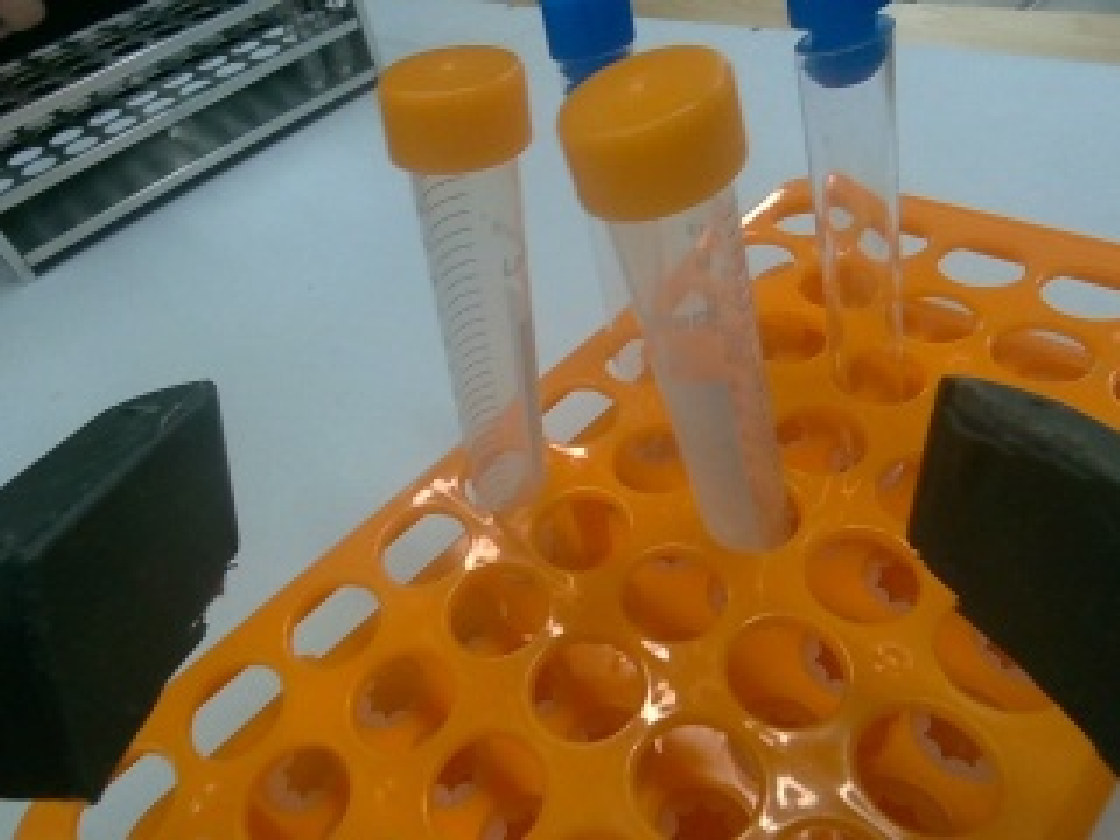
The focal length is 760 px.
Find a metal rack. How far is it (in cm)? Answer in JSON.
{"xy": [57, 141], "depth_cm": 38.9}
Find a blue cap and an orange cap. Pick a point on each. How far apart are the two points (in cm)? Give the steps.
Blue cap: pixel (575, 36), depth ≈ 13.1 cm
Orange cap: pixel (649, 117), depth ≈ 8.1 cm
Difference across the image ≈ 3.4 cm
Depth difference = 13.1 − 8.1 = 5.0 cm
Total distance = √(difference across the image² + depth difference²) = √(3.4² + 5.0²) = 6.0 cm
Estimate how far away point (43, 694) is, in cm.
6.3
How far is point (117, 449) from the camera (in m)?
0.07
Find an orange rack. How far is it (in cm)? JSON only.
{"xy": [561, 673], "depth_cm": 13.2}
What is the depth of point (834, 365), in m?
0.16
